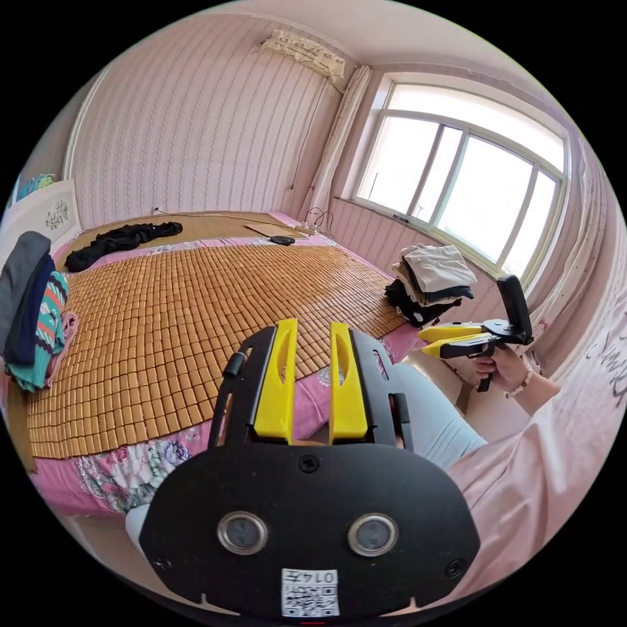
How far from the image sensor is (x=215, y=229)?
1.10 m

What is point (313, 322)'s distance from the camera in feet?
1.98

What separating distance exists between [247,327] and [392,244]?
1731 millimetres

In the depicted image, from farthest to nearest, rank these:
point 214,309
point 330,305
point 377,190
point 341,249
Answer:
point 377,190, point 341,249, point 330,305, point 214,309

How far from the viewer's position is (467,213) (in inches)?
48.11

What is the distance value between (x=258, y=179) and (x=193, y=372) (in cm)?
215.0

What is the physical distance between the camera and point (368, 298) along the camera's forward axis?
85.7 centimetres

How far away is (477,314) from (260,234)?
6.380 ft

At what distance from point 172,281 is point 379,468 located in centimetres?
79.1

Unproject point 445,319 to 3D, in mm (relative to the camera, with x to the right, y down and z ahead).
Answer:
(1229, -10, 1504)

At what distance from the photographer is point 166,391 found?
292mm

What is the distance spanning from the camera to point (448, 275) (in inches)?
25.31

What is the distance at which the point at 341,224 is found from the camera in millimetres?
2052

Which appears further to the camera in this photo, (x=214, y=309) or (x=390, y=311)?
(x=390, y=311)

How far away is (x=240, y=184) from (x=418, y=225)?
1.94m

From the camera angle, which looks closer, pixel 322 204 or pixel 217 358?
pixel 217 358

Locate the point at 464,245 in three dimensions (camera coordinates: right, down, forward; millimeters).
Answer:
(1432, -718, 1350)

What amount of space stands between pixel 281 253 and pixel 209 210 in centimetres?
132.7

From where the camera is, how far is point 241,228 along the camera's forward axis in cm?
122.5

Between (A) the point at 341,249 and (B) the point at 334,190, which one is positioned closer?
(A) the point at 341,249

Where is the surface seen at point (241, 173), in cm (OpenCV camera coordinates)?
(-79.4, -155.0, 148.0)

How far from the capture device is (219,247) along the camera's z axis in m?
0.88

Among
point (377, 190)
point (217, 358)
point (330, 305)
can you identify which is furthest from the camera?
point (377, 190)
